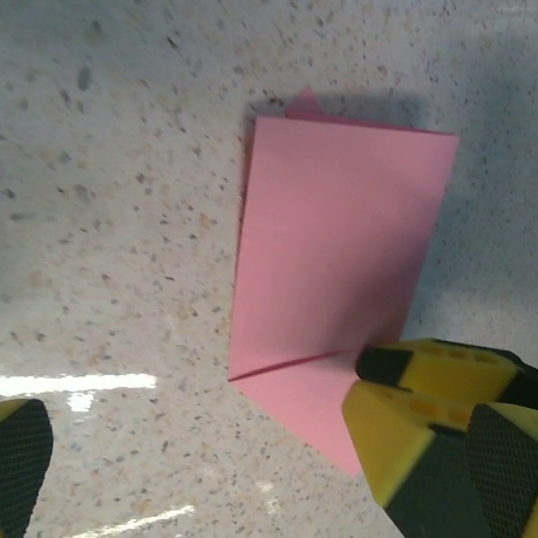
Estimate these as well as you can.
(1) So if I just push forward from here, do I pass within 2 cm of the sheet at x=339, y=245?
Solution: No
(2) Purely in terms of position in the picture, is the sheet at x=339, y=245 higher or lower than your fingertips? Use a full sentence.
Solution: In the picture, the sheet at x=339, y=245 appears higher than the fingertips.
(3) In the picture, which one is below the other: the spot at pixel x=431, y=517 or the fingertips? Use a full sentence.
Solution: The spot at pixel x=431, y=517 appears below the fingertips in the picture.
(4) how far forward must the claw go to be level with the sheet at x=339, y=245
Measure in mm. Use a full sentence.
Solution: In the pointing direction, the distance still to close between the jaws and the sheet at x=339, y=245 is 100 mm.
